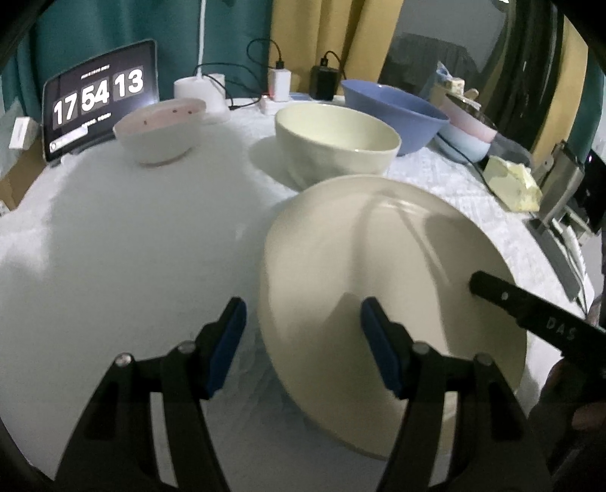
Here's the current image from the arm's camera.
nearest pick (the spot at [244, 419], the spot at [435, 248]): the spot at [244, 419]
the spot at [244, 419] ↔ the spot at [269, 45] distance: 54.5cm
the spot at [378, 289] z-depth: 14.1cm
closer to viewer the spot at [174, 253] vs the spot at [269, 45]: the spot at [174, 253]
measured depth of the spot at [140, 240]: 15.7cm
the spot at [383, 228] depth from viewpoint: 16.8cm
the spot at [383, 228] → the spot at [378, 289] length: 5.1cm
